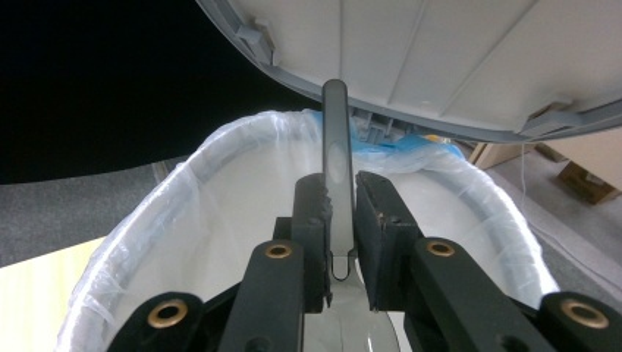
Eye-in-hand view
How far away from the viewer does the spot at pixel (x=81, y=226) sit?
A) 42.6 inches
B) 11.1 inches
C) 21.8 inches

A)

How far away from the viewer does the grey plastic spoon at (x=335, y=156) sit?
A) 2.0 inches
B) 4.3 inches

B)

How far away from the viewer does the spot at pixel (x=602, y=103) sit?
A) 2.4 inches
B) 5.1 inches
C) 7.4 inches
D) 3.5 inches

B)

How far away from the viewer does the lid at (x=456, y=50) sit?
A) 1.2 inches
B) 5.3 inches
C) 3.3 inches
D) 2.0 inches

B)

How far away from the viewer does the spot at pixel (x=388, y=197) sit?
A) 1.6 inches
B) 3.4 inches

B)

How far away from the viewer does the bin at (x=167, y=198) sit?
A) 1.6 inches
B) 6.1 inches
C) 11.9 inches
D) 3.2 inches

B)

